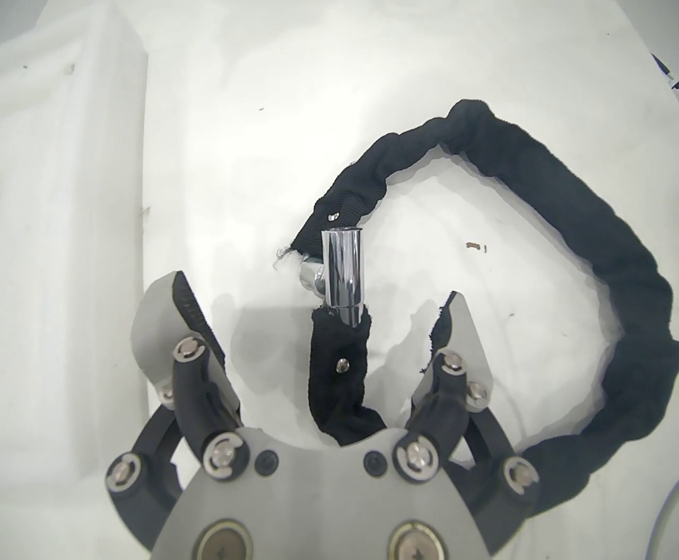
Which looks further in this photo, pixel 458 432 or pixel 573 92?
pixel 573 92

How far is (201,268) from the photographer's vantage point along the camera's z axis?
0.15m

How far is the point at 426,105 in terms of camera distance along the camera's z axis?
167 mm

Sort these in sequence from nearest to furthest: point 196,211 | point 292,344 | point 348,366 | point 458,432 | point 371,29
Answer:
point 458,432 → point 348,366 → point 292,344 → point 196,211 → point 371,29

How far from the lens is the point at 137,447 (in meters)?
0.07

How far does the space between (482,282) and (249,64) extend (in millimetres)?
225

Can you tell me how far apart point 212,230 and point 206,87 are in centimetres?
12.0

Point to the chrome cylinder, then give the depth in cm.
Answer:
(342,275), 11.0 cm

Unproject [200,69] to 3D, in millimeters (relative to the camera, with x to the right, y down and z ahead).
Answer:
(-97, -168, 188)

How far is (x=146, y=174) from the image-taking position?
0.558 ft

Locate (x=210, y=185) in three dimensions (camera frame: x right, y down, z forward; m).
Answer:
(-0.075, -0.065, 0.164)

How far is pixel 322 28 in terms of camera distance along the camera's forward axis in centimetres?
18.8

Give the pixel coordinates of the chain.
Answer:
(557, 185)

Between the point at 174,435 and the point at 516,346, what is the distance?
159 mm

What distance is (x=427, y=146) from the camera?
145 millimetres

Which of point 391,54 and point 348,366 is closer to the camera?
point 348,366

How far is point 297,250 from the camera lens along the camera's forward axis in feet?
0.47

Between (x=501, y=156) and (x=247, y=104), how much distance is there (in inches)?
6.65

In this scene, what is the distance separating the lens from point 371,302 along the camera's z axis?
0.14m
